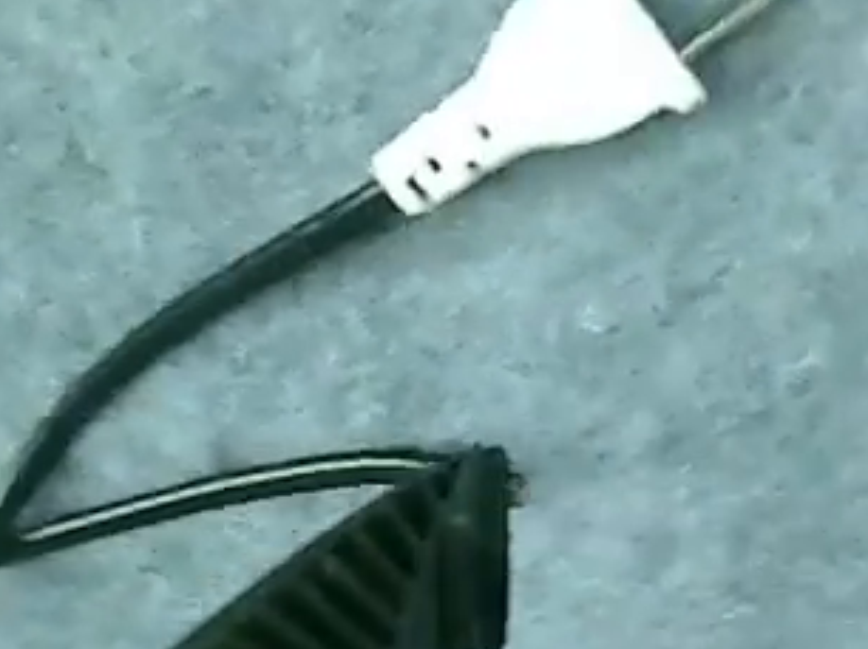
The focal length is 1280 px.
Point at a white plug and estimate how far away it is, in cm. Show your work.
Location: (580, 66)
Opposite edges: (505, 11), (637, 123)
Span in the image = sqrt((637 - 505)**2 + (123 - 11)**2) = 173 px
True span ~ 2.1 cm
Distance from the camera = focal length * true span / span in the image = 1280 * 2.1 / 173 = 15.5 cm
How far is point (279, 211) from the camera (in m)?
0.166
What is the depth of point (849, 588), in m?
0.209
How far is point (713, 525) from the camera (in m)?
0.200
